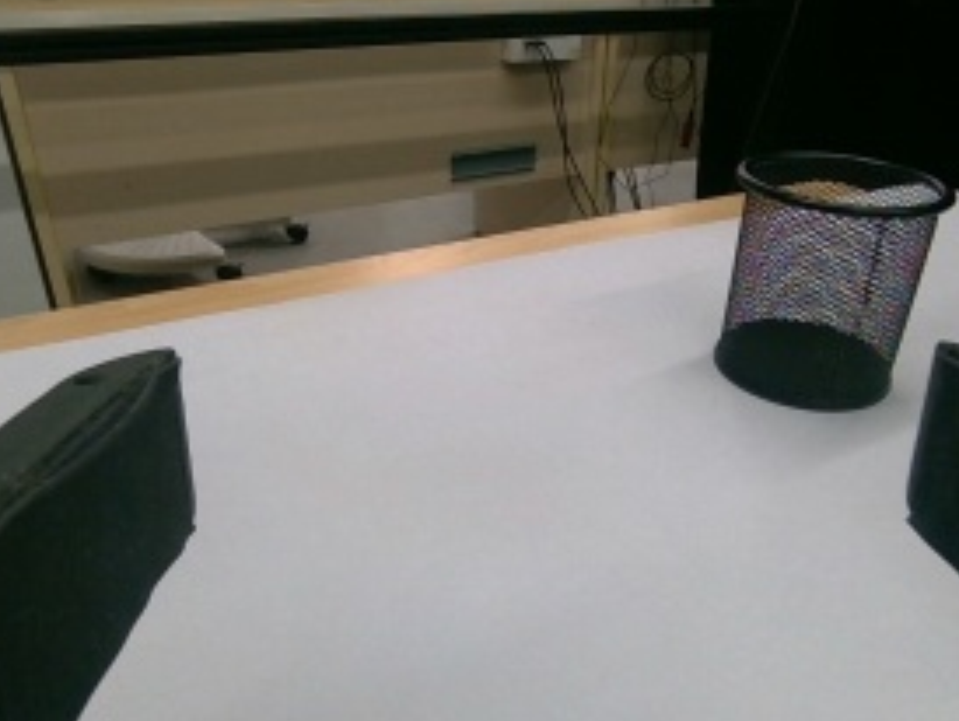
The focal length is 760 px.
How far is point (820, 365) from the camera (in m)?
0.336
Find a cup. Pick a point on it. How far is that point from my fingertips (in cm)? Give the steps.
Where the fingertips would meet: at (535, 379), depth ≈ 11.4 cm
Cup: at (841, 211), depth ≈ 30.3 cm
Forward = object depth − fingertip depth = 30.3 − 11.4 = 18.9 cm
Right of the fingertips ≈ 13.9 cm
Down from the fingertips ≈ -5.5 cm
Total distance = √(forward² + right² + down²) = √(18.9² + 13.9² + (-5.5)²) = 24.1 cm
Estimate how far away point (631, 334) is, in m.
0.415
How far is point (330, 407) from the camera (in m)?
0.346
